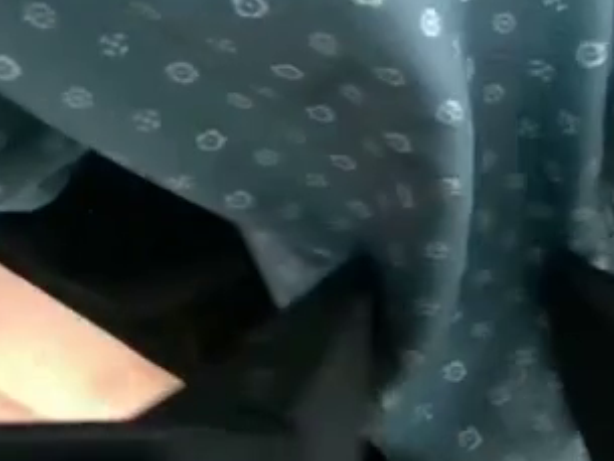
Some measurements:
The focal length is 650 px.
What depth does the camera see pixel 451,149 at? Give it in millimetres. It's 83 mm away.
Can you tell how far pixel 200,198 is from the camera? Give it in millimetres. I'd say 101 mm.
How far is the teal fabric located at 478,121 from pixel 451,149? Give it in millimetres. About 10 mm apart.
